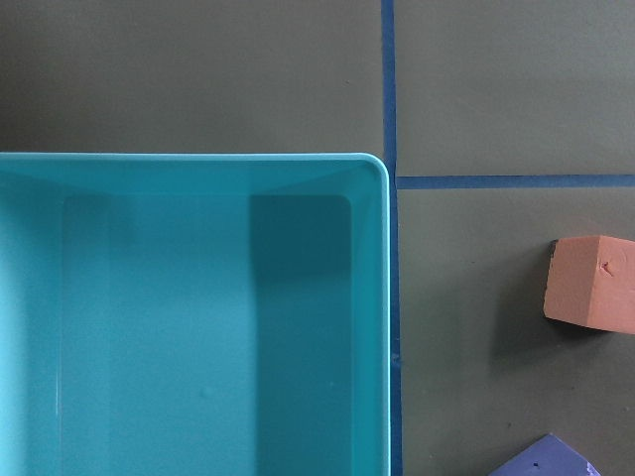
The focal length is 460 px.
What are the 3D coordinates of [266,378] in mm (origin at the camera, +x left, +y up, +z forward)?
(39, -104, 349)

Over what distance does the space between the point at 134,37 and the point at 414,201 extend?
249 mm

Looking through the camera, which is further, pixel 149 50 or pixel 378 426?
pixel 149 50

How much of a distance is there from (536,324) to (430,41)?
23.5cm

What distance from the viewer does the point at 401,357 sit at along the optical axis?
1.159 feet

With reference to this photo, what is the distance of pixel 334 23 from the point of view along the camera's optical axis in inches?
14.06

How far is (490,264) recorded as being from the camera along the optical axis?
35.6 centimetres

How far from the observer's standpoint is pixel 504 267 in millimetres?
356

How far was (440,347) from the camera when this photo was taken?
354 millimetres

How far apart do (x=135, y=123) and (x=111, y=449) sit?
0.25 metres

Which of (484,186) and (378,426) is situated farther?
(484,186)

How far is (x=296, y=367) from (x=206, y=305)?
0.08 metres

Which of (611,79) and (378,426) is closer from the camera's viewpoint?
(378,426)

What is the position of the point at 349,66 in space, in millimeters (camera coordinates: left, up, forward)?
(-24, 134, 357)

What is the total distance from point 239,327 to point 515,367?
214 millimetres

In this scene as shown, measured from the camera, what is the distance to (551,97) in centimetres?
36.0

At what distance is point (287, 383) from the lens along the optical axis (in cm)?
34.9

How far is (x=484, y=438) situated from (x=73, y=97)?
0.41m

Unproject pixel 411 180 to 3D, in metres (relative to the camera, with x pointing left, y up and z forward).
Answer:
(-0.072, 0.046, 0.356)

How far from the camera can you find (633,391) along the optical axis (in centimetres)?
35.7

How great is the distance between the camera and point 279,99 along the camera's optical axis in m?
0.35
